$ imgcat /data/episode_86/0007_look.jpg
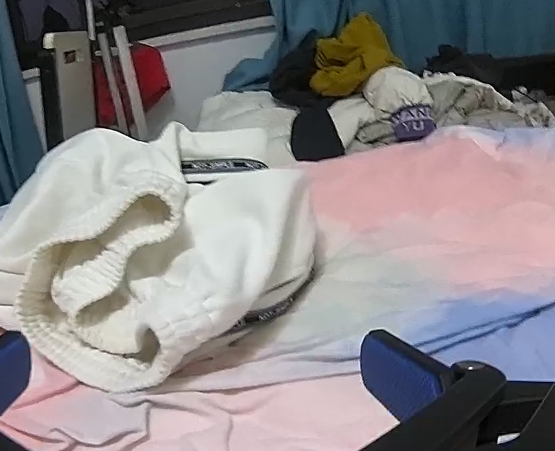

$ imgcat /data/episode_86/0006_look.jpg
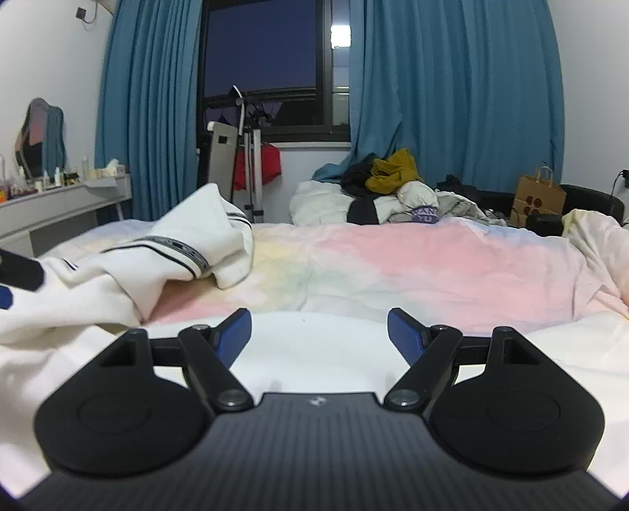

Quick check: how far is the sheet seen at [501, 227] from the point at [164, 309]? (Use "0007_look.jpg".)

About 374 millimeters

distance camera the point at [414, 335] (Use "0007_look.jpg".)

About 400 millimeters

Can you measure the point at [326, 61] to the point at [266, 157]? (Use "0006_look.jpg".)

About 742 millimeters

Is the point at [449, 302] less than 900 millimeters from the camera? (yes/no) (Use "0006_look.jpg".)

Yes

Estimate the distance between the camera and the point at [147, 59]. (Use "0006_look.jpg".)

About 1433 millimeters

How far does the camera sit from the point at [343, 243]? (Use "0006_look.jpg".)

About 525 millimeters

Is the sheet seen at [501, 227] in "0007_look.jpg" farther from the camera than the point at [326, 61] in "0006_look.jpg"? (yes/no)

No

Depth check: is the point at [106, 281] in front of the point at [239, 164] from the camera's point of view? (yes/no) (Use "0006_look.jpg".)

Yes

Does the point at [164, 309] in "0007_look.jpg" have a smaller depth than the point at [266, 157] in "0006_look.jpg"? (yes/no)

Yes

